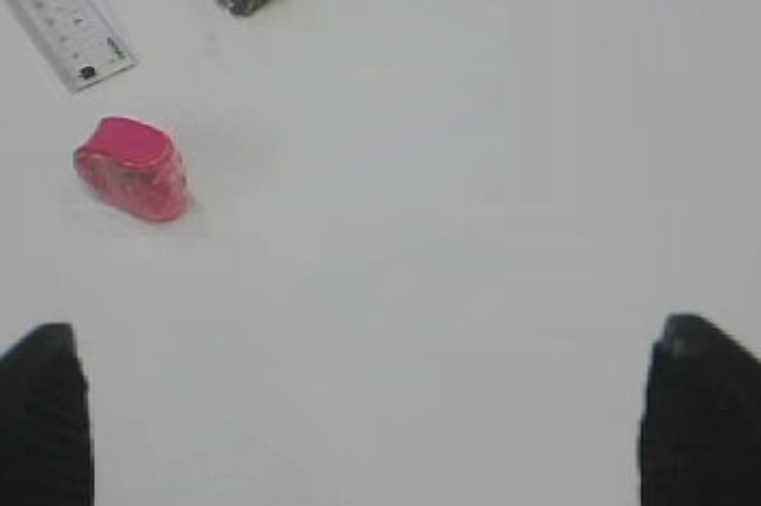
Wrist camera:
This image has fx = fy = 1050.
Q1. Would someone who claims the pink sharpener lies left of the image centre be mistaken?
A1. No

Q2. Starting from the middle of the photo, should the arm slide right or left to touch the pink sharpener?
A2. Left

